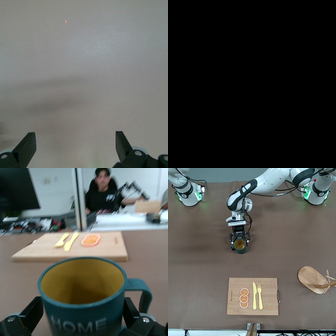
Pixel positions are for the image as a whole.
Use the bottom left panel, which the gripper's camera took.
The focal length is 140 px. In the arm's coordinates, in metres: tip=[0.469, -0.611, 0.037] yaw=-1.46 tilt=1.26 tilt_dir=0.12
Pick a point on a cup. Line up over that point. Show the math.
Cup: at (83, 307)
Spot straight below the gripper: (85, 328)
Offset right in the picture: about 0.008 m
Offset up in the picture: about -0.056 m, ignoring height (the point only appears above the landing spot because of the viewpoint)
Picture right, in the arm's axes = (cos(yaw), sin(yaw)) = (cos(-1.46), sin(-1.46)) = (0.111, -0.994)
Picture up, in the arm's axes = (-sin(yaw), cos(yaw)) = (0.994, 0.111)
Move = offset right * picture right + offset up * picture up = 0.008 * (0.111, -0.994) + (-0.056) * (0.994, 0.111) = (-0.055, -0.014) m
Target = tip + move = (0.469, -0.611) + (-0.055, -0.014) = (0.414, -0.625) m
Length of the move = sqrt((-0.055)^2 + (-0.014)^2) = 0.057 m
Lined up already (within 0.02 m)? 0.057 >= 0.02, so no
